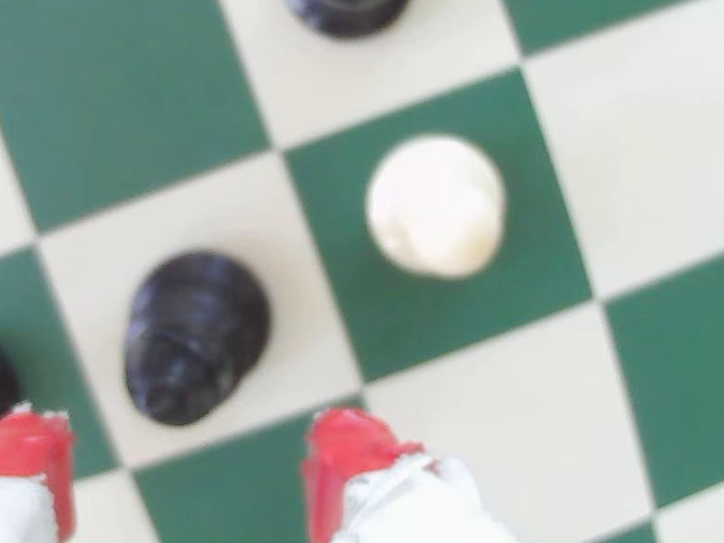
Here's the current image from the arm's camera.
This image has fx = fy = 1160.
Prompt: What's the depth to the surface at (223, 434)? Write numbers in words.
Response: Seven inches.

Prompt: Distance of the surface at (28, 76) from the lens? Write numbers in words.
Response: Six inches.

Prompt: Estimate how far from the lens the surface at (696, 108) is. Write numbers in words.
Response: Six inches.

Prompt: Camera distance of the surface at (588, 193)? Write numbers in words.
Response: Six inches.

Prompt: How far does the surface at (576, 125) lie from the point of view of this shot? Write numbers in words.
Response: Six inches.

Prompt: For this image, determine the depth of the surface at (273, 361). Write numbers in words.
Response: Seven inches.

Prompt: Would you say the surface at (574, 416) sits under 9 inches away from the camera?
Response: Yes.

